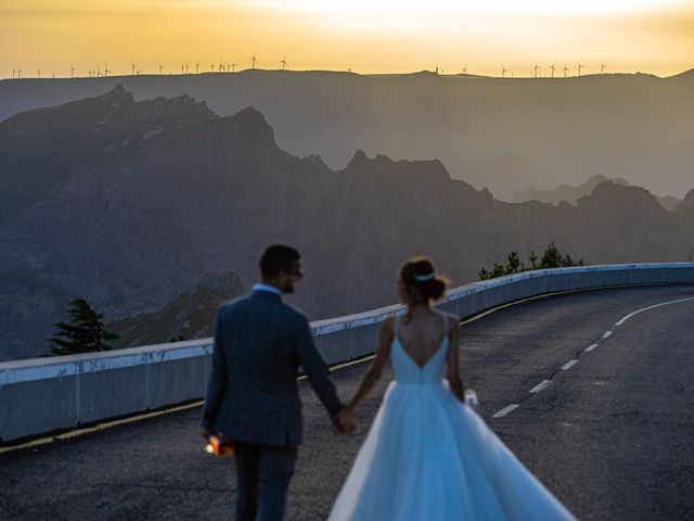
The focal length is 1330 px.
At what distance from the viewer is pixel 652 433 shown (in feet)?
46.0

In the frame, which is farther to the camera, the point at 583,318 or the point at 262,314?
the point at 583,318

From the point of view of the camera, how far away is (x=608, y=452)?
1269 centimetres

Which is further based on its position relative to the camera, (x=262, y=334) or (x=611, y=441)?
(x=611, y=441)

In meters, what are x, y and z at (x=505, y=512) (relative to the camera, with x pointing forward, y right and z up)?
(7.55, 0.90, -1.43)

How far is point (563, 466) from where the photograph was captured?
463 inches

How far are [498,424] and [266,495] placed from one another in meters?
7.75

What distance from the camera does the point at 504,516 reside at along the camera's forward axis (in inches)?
294

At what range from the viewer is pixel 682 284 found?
46.7 m

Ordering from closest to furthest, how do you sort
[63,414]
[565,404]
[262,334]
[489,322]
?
1. [262,334]
2. [63,414]
3. [565,404]
4. [489,322]

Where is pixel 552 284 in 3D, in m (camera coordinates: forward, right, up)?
(40.41, 6.24, -0.74)

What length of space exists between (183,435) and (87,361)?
4.48 feet

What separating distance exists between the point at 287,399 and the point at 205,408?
0.50 m

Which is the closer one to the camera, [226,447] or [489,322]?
[226,447]

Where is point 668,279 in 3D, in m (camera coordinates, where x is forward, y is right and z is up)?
(47.59, 11.50, -0.68)

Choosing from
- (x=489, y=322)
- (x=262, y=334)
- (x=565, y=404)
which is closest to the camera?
(x=262, y=334)

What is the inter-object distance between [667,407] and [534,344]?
8498mm

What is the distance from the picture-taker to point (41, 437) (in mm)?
12852

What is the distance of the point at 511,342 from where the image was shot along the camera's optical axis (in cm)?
2500

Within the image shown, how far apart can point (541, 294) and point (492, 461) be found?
31758 millimetres

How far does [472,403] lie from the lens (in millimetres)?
7734

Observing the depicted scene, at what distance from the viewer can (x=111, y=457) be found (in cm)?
1187

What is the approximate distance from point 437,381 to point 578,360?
14.7 metres
